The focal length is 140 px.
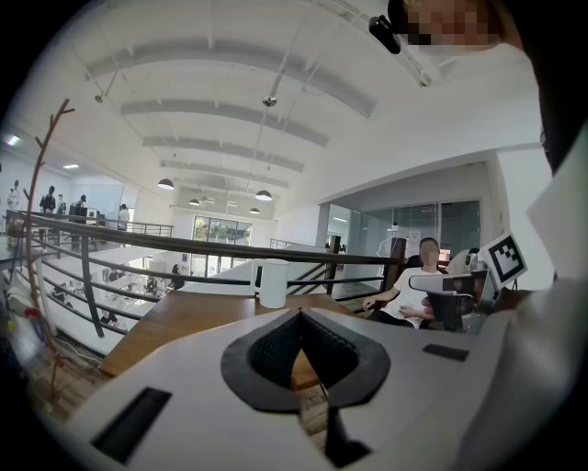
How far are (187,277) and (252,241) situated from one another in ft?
19.492

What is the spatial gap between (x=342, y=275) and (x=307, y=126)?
4.620 meters

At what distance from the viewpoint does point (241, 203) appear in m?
6.372

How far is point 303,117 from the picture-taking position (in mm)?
2564

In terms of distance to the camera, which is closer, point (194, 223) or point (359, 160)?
point (359, 160)

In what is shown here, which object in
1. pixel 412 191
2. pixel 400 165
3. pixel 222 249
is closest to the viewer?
pixel 222 249

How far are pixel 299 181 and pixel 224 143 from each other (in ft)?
9.562

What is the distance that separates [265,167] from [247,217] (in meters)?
2.558

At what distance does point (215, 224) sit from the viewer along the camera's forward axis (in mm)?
5718

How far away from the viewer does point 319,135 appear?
311.2cm

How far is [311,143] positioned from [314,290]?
363.4 cm

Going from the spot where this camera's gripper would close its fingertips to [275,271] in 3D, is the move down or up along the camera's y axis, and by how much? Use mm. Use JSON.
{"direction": "down", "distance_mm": 120}

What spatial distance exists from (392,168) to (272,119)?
114.54 inches

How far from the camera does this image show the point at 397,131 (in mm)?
1485

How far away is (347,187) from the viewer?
252.2cm

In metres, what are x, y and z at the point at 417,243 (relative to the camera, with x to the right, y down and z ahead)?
(2.936, 0.141, 2.760)

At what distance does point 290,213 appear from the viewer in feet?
19.344

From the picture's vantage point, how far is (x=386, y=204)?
356.6 cm

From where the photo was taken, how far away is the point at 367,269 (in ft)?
13.630

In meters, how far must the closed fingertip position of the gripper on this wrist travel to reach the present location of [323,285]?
3.036

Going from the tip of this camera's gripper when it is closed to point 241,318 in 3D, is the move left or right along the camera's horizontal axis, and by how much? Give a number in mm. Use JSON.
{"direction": "left", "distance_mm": 257}

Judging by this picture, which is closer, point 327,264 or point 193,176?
point 327,264

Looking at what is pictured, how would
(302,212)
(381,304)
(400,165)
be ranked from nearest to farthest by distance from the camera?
(381,304)
(400,165)
(302,212)

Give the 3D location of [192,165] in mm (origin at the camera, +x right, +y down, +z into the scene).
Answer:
(-4251, -2945, 4470)

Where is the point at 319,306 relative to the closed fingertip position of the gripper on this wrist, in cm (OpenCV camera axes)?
(12.2, 35.6, 65.4)

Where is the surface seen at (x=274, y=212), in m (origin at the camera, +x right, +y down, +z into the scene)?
(-1.161, -1.292, 6.900)

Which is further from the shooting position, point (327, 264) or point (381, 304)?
point (327, 264)
